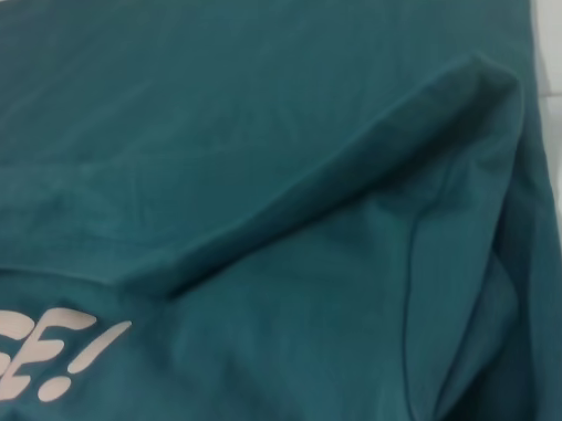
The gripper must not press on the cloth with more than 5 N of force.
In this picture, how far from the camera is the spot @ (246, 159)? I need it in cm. 36 cm
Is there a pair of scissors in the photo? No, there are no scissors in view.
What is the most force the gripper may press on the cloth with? 5 N
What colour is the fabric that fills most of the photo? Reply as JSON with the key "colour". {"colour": "teal"}
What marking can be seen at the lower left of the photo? There is pale printed lettering that ends in an exclamation mark.
